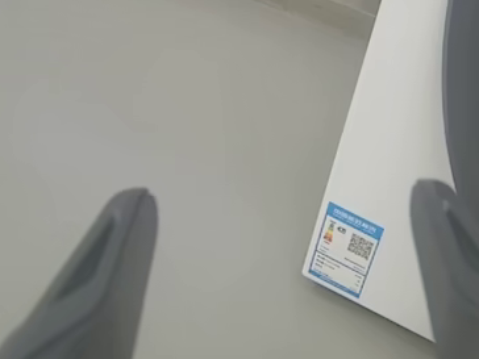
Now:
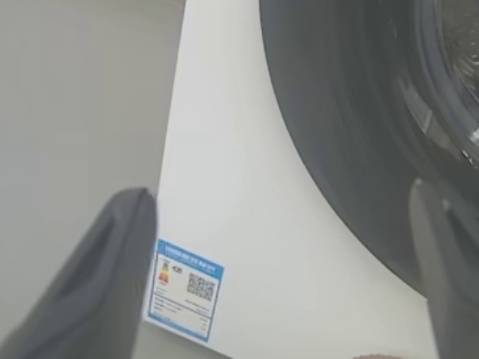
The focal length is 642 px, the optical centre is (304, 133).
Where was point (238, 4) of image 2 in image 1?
[427, 6]
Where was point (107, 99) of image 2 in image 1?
[253, 101]
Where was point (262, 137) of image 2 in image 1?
[434, 118]
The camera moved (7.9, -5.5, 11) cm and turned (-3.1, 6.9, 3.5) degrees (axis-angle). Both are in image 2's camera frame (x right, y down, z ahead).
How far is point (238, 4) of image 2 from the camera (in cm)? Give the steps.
Same point in image 1: (427, 6)
Lens distortion: small
Corrected for the turn = (427, 6) rotated by (3.1, -6.9, -3.5) degrees = (340, -33)
Disparity in x = 340 - 238 = 102 px
Pixels from centre = 340 - 304 = 36 px
Depth = (focal length * move right - pixels from centre * move ahead) / disparity = (642 * 7.9 - 36 * 11) / 102 = (5071.8 - 396) / 102 = 4675.8 / 102 = 45.8 cm
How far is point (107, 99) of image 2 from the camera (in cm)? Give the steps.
Same point in image 1: (253, 101)
Lens distortion: small
Corrected for the turn = (253, 101) rotated by (3.1, -6.9, -3.5) degrees = (171, 71)
Disparity in x = 171 - 107 = 64 px
Pixels from centre = 171 - 304 = -133 px
Depth = (focal length * move right - pixels from centre * move ahead) / disparity = (642 * 7.9 - (-133) * 11) / 64 = (5071.8 - (-1463)) / 64 = 6534.8 / 64 = 102.1 cm
